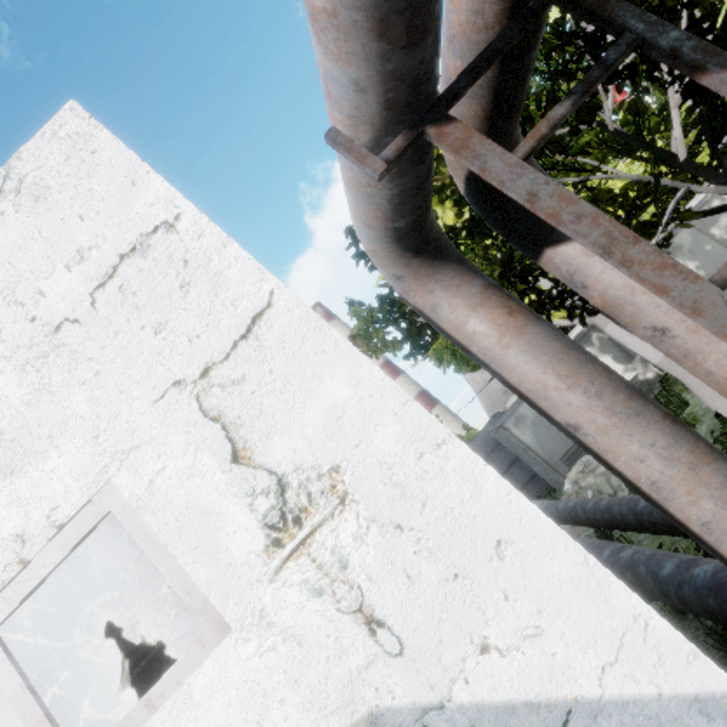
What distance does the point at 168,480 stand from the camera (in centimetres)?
373

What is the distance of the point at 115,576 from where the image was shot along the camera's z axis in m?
11.2

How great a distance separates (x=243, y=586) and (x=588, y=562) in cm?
208

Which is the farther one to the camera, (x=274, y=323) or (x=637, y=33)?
(x=274, y=323)

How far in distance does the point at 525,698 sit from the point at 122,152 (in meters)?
4.80

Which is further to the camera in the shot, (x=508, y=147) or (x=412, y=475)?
(x=508, y=147)

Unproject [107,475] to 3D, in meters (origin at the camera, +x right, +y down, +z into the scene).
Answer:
(-1.82, 0.79, 3.78)

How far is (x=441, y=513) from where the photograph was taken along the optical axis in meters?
3.55

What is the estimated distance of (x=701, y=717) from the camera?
10.5 feet

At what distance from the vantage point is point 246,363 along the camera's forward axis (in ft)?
12.8

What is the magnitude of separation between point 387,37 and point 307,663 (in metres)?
3.36

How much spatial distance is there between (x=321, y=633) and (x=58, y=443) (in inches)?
89.5

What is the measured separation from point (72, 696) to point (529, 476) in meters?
18.6

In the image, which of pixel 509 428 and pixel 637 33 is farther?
pixel 509 428

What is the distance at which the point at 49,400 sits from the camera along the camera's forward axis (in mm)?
3951

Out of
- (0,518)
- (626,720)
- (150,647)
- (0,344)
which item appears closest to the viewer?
(626,720)

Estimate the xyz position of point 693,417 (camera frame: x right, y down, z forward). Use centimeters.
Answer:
(803, 133, 1482)

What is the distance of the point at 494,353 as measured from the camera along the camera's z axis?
169 inches

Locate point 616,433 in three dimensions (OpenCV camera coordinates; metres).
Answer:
(1.70, 0.47, 4.04)

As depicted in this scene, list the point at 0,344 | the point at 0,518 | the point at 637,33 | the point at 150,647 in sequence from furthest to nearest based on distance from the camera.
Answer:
the point at 150,647, the point at 0,344, the point at 0,518, the point at 637,33

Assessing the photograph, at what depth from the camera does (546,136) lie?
2.77 meters

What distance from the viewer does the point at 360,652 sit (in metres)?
3.39

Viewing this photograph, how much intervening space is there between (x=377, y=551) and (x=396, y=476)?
0.47 m
